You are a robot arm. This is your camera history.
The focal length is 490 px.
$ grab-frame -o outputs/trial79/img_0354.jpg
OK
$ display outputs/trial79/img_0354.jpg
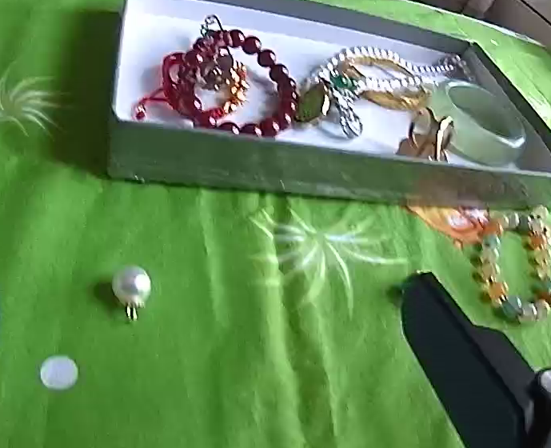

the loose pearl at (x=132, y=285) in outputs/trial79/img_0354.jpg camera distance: 17 centimetres
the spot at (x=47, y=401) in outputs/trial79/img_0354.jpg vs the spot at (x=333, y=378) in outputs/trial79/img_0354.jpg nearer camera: The spot at (x=47, y=401) in outputs/trial79/img_0354.jpg
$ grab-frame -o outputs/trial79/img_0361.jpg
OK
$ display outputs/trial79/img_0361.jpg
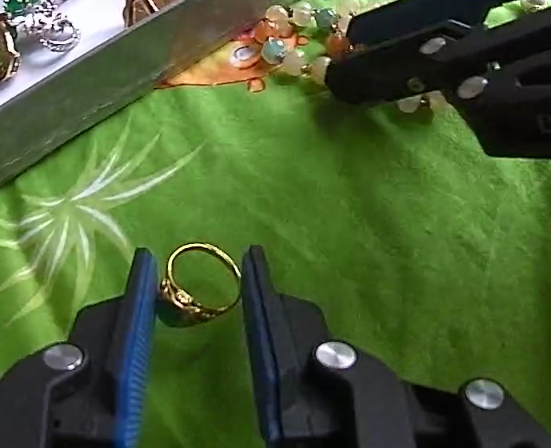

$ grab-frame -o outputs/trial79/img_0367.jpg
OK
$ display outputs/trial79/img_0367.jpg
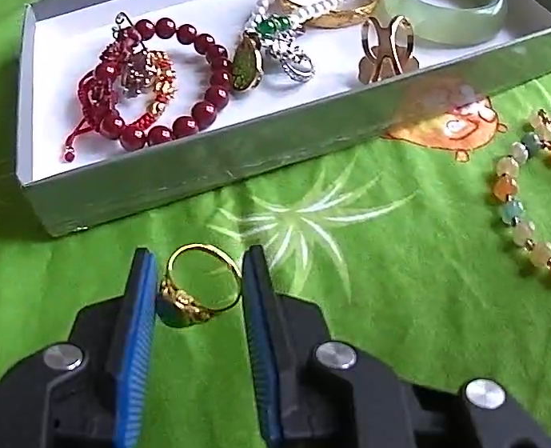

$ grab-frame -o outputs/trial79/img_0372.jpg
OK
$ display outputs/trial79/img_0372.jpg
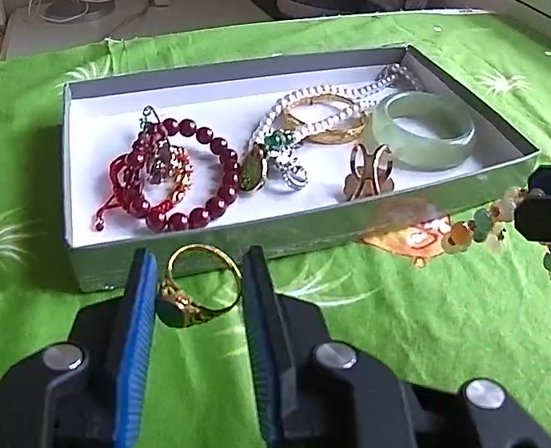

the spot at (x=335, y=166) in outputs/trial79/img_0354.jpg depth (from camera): 23 centimetres
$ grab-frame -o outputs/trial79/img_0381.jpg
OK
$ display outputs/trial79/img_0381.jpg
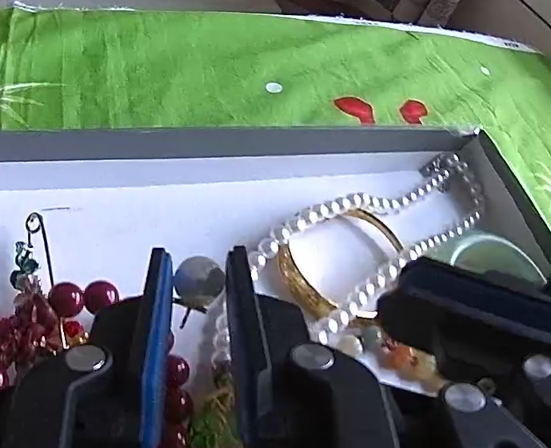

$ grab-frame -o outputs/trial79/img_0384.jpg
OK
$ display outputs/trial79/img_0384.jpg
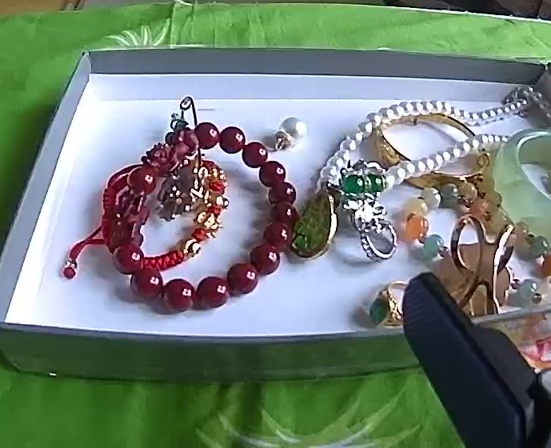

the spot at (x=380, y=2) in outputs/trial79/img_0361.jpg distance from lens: 20 centimetres
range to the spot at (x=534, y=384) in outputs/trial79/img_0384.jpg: 8 centimetres
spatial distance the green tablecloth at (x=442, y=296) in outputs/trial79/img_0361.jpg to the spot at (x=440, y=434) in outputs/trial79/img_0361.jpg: 7 centimetres
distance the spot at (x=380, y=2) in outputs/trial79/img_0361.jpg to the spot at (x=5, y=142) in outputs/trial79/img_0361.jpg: 17 centimetres
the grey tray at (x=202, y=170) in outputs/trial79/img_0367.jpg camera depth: 19 centimetres
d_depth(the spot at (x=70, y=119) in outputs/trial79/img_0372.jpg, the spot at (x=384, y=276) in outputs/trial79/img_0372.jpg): 5 centimetres
